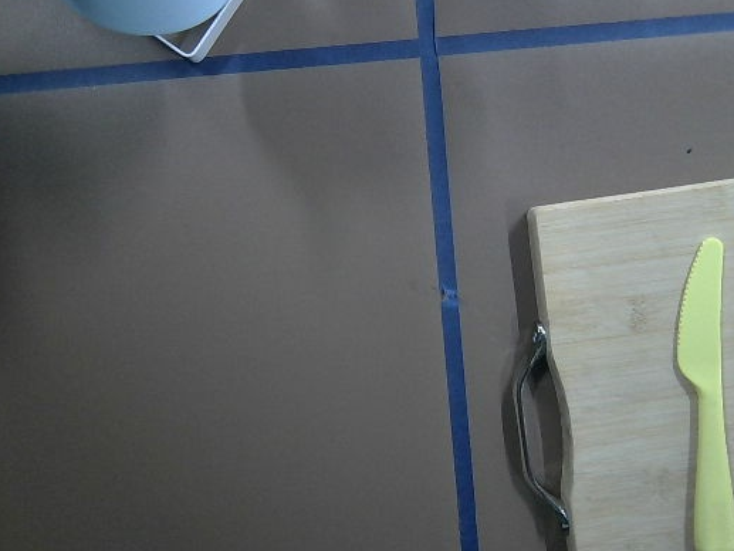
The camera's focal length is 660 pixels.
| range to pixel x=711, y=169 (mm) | 350 |
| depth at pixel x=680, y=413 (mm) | 350 |
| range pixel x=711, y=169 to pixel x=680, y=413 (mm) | 133 |
